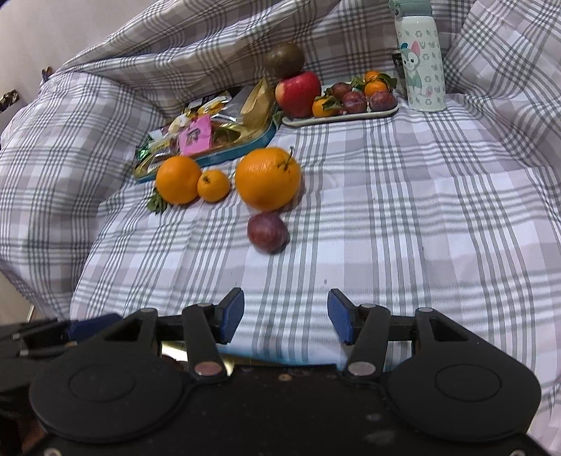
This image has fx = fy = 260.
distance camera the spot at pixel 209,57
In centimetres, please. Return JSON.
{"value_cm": 38.5}
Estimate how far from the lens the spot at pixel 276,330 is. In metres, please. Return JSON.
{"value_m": 0.208}
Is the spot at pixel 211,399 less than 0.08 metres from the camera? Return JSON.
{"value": true}
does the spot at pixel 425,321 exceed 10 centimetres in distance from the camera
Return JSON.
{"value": false}
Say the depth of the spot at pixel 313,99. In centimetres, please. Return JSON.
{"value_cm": 36.9}
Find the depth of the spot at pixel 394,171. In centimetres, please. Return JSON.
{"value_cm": 27.4}
